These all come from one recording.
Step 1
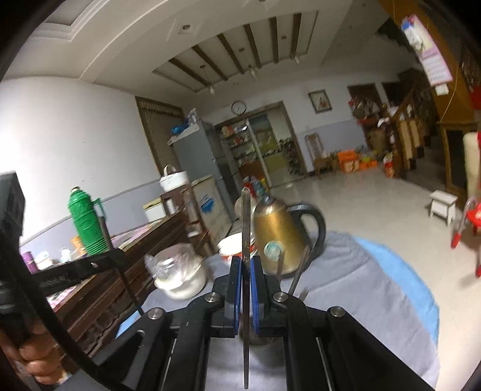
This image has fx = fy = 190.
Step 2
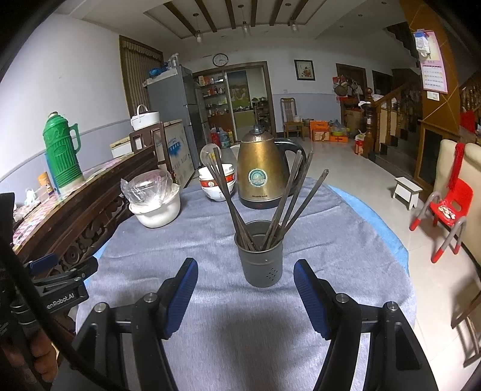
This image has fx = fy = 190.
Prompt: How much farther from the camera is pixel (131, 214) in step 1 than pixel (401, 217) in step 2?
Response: 58.0 cm

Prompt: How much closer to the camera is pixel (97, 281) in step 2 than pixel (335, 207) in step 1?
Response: 189.8 cm

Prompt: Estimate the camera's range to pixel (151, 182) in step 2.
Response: 48.8 cm

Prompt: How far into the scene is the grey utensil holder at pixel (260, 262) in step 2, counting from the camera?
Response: 28.3 cm

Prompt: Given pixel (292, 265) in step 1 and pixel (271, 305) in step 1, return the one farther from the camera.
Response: pixel (292, 265) in step 1

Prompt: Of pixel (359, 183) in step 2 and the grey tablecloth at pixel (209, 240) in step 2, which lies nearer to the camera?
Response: the grey tablecloth at pixel (209, 240) in step 2

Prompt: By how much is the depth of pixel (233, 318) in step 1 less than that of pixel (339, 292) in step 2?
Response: 20.5 cm

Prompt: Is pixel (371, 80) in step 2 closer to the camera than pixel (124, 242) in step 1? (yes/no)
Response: no

